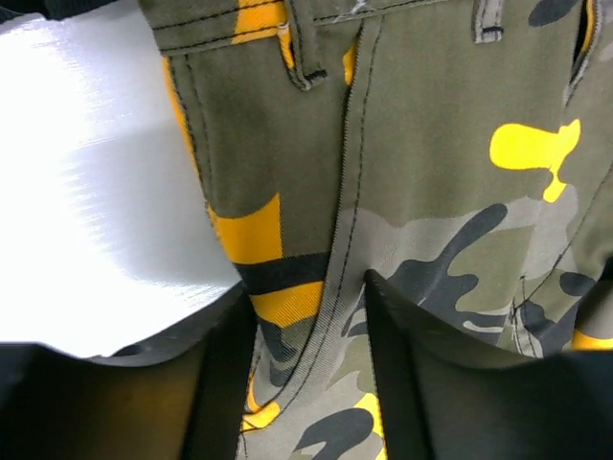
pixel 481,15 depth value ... 108 millimetres
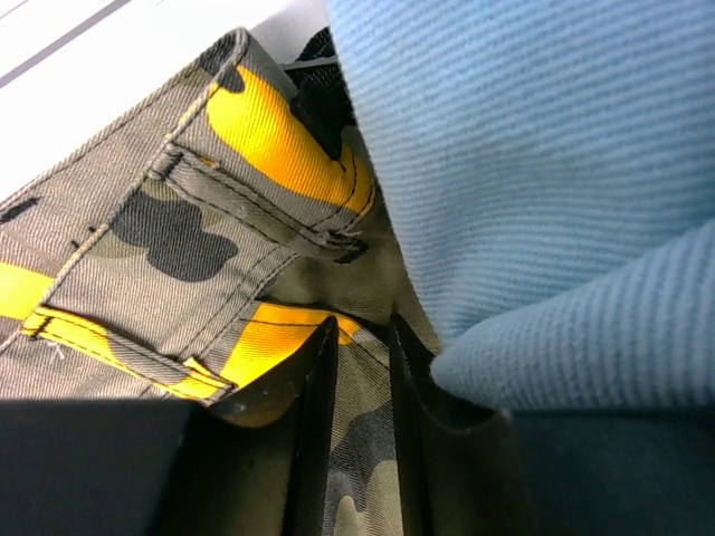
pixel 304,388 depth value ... 87 millimetres
